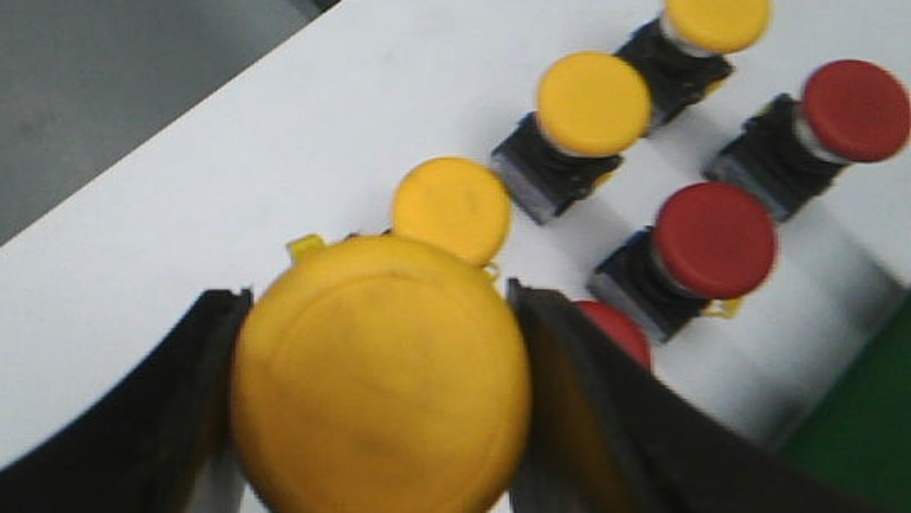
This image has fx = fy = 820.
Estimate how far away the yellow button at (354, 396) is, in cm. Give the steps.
Physical size ≈ 3.7 cm
Edge pixels: (232, 396), (530, 396)
Size in pixels = 530 - 232 = 298 px
Distance from the camera = focal length * physical size / size in pixels = 820 * 3.7 / 298 = 10.2 cm
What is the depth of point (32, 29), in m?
1.198
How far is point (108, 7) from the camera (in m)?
1.220
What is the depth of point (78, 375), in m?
0.304
